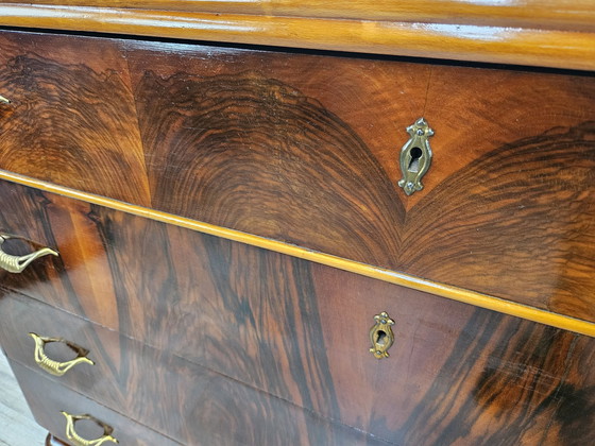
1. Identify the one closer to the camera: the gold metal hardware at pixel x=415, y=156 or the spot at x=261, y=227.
The gold metal hardware at pixel x=415, y=156.
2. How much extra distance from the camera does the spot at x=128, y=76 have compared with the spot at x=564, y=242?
0.093 metres.
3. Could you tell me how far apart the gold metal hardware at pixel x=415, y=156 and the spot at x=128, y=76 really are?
0.254 metres.
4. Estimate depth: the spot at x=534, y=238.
0.456 metres.
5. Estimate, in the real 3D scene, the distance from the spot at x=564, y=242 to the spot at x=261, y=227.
0.244 metres.
